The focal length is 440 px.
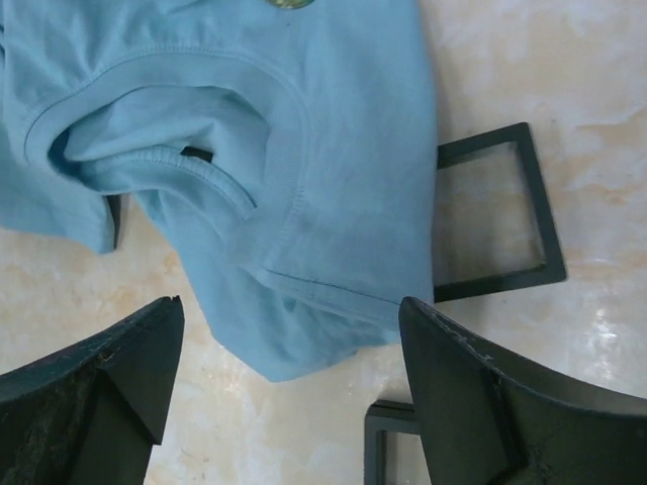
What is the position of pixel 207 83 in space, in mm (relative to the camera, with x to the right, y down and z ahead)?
(-64, -88, 238)

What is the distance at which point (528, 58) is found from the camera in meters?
0.21

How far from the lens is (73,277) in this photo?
303mm

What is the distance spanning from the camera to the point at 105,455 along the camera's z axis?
87 millimetres

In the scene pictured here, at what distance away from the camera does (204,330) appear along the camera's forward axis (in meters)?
0.26

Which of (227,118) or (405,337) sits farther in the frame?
(227,118)

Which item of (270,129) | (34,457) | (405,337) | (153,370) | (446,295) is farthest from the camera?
(270,129)

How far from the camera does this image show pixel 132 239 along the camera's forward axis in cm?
28.4

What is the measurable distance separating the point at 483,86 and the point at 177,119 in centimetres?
15.4

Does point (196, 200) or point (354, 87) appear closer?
point (354, 87)

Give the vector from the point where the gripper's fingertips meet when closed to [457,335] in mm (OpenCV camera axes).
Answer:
(45, 1, -41)

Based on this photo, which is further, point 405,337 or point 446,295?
point 446,295

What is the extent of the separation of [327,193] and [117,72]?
0.14m

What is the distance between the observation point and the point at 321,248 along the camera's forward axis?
0.631 ft

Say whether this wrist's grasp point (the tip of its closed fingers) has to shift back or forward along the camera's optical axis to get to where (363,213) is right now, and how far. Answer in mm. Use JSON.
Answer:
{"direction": "forward", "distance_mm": 40}

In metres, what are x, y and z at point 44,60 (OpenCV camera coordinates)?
(-0.152, -0.100, 0.228)

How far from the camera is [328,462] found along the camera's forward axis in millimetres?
234

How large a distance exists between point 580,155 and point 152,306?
0.19m

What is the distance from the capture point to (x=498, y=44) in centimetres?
21.2

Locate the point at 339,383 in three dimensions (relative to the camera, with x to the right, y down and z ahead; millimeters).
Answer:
(8, 75, 233)

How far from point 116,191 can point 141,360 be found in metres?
0.17

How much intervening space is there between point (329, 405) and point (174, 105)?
0.596 feet

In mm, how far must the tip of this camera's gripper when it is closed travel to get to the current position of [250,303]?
85

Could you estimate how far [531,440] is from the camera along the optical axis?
0.07 m

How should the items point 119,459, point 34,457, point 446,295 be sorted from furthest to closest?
point 446,295 > point 119,459 > point 34,457

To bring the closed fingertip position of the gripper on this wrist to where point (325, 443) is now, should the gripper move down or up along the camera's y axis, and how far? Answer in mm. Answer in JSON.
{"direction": "down", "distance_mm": 87}

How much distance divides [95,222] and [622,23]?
0.976 ft
